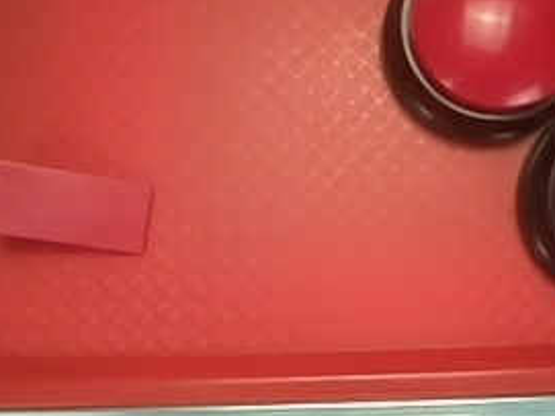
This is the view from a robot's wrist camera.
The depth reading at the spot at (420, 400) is 27 cm.
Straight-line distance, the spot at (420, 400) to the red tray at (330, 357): 4 cm.
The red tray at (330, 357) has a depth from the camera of 28 cm.
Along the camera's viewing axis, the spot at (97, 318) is 29 cm out.
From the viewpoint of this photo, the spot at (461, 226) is 29 cm away.
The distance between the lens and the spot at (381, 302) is 29 cm.
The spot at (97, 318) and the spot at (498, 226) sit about 18 cm from each other.
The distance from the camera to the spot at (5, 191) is 29 cm.
